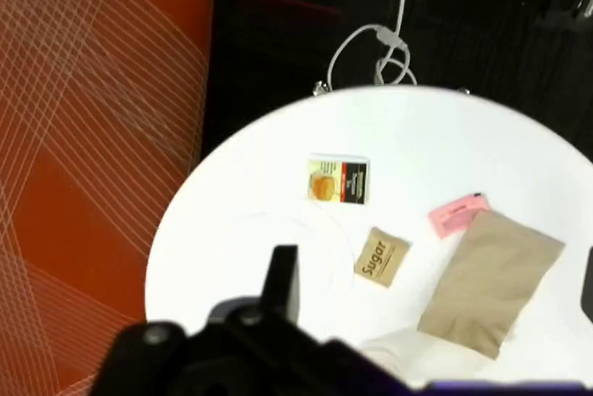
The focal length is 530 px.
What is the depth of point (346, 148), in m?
0.56
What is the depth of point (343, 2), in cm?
121.0
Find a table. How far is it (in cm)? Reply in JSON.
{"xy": [451, 129], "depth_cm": 54.5}
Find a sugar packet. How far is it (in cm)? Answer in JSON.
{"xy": [384, 256], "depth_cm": 60.4}
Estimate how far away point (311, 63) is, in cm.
126.8
